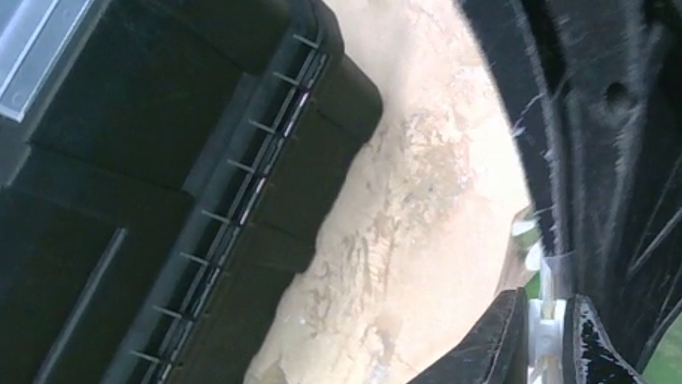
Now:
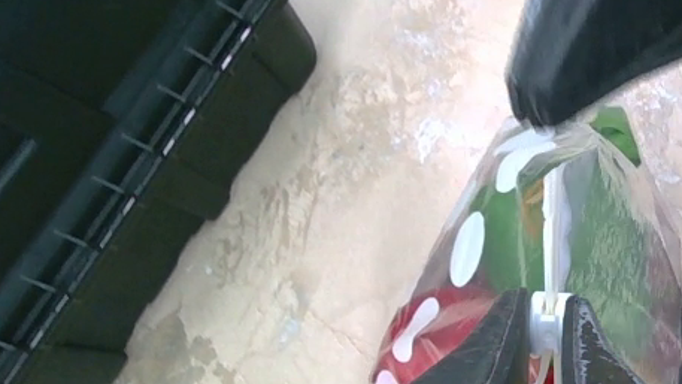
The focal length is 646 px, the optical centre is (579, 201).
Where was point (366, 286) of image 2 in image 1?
[445, 327]
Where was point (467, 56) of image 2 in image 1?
hidden
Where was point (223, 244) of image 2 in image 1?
[313, 294]
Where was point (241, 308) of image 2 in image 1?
[333, 356]
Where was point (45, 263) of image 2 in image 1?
[148, 337]
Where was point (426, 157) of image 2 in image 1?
[493, 193]
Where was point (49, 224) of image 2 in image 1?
[148, 301]
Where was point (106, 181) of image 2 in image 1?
[193, 256]
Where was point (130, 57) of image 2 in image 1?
[201, 138]
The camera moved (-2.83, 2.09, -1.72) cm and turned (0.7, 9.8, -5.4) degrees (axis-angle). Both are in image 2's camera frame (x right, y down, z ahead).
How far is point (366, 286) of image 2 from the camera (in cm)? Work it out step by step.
In image 1: (445, 327)
Lens distortion: small
With the camera's turn undone = (445, 327) rotated by (-0.7, -9.8, 5.4) degrees = (311, 323)
Disparity in x = 311 − 366 = -55 px
Pixels from centre = 311 − 579 = -268 px
Depth = (focal length × move right − pixels from centre × move ahead) ÷ disparity = (646 × (-2.83) − (-268) × (-1.72)) ÷ (-55) = (-1828.18 − 460.96) ÷ (-55) = -2289.14 ÷ (-55) = 41.6 cm
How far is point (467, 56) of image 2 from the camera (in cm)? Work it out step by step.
In image 1: hidden, so can't triangulate
Estimated depth ≈ 47.4 cm
